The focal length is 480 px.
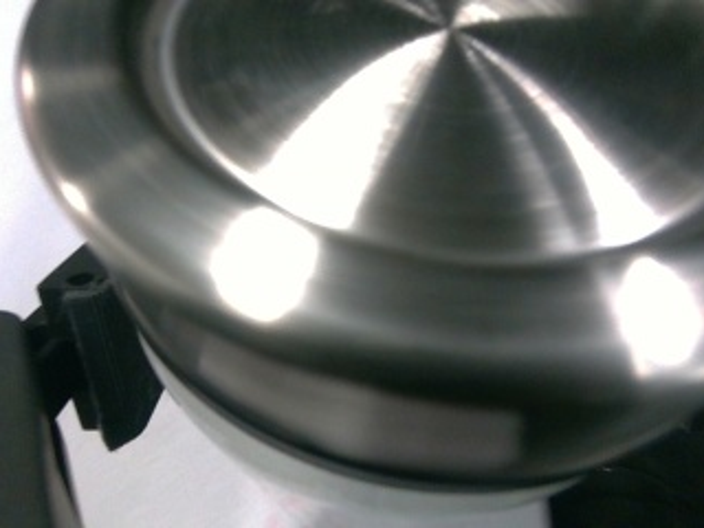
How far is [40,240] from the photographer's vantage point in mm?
243

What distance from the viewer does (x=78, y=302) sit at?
0.245 ft

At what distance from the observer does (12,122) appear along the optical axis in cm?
28.9

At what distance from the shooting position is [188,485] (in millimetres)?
187

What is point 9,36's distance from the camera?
1.107 feet

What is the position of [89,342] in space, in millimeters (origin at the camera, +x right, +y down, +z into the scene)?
(-42, 13, 77)

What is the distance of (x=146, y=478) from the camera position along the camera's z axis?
0.613 ft

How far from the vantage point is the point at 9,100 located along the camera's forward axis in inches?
11.81

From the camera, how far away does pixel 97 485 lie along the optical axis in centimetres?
18.4

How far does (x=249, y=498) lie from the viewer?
0.611ft
